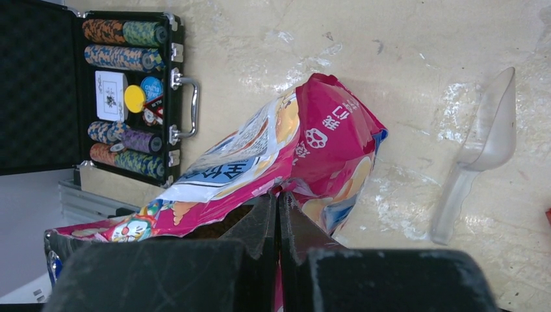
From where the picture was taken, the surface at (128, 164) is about 0.52 m away.
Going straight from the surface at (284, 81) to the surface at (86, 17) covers 0.39 m.
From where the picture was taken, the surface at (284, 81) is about 0.43 m away.
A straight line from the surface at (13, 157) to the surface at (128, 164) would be 0.20 m long.
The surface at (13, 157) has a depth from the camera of 0.50 m.
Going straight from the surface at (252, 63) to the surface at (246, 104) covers 0.07 m.
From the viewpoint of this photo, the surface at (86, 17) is 0.50 m away.
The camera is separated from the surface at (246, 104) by 0.46 m.
